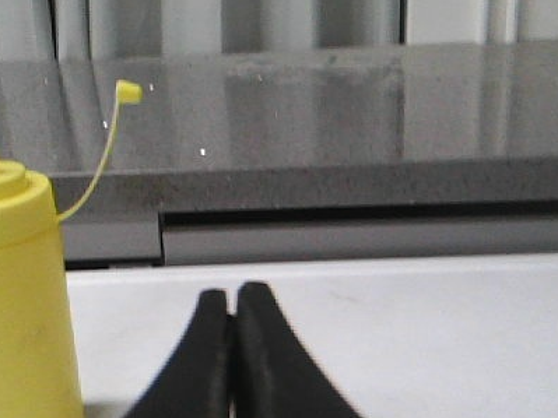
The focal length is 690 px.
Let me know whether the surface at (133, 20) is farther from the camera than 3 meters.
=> No
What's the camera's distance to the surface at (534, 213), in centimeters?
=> Somewhere near 62.5 centimeters.
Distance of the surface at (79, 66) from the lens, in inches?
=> That's 41.9 inches.
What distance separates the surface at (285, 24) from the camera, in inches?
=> It's about 46.2 inches away.
